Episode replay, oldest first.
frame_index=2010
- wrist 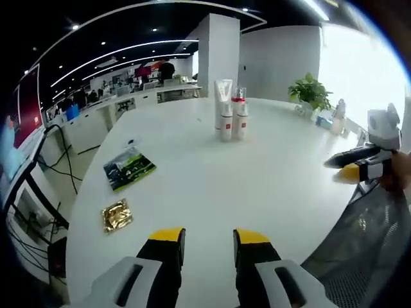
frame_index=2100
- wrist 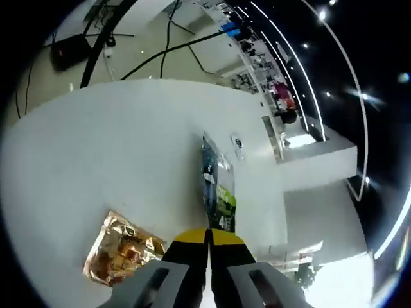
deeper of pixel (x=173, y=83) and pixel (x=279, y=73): Pixel (x=279, y=73).
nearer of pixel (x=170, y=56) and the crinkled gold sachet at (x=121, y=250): The crinkled gold sachet at (x=121, y=250).
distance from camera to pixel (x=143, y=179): 120 mm.
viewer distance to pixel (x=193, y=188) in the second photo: 177 mm.
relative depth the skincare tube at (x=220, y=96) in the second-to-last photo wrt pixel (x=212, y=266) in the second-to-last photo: 197 mm.
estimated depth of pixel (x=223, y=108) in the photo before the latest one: 355 mm.
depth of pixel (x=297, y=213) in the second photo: 2535 mm.
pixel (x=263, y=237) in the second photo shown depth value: 408 mm.
